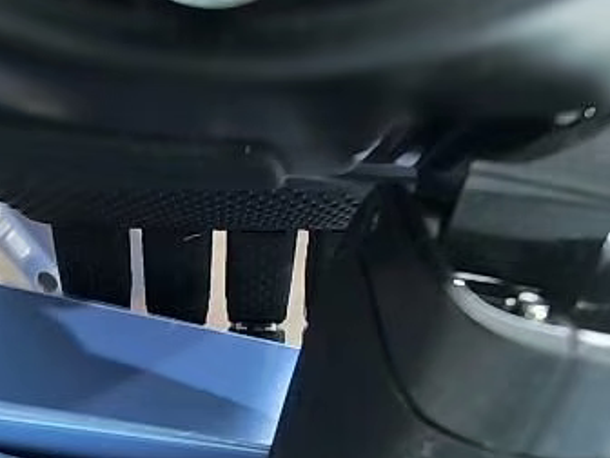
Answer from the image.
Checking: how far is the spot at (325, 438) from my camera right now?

~6.1 centimetres

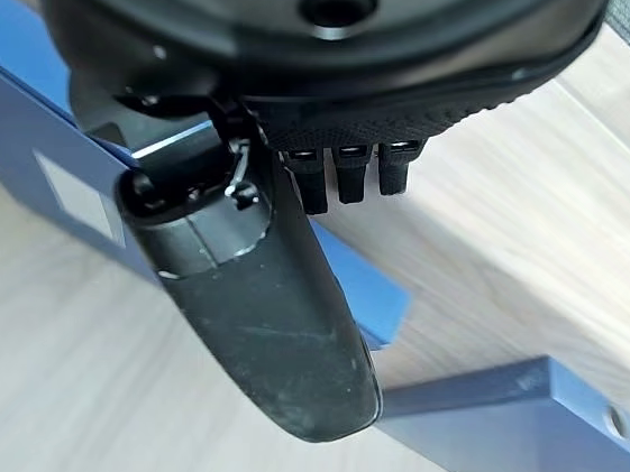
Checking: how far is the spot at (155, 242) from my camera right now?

~6.2 centimetres

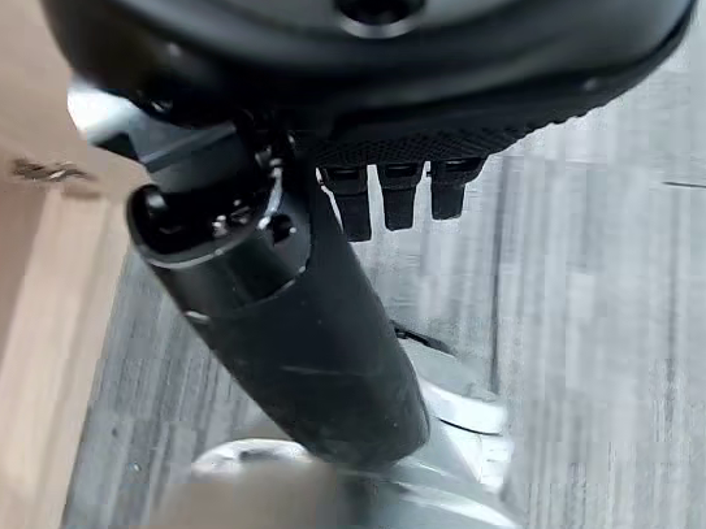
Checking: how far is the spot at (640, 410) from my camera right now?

~50.1 centimetres

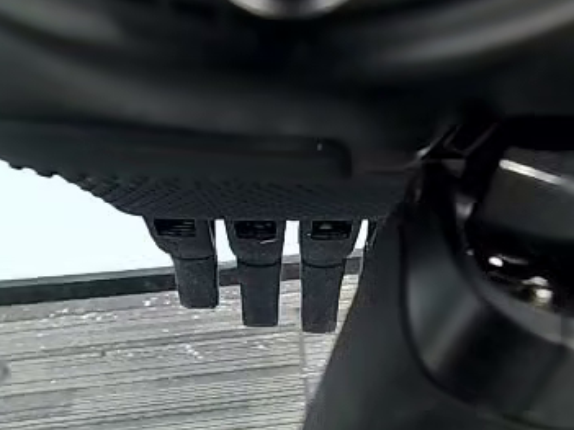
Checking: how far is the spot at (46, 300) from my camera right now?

~55.9 centimetres

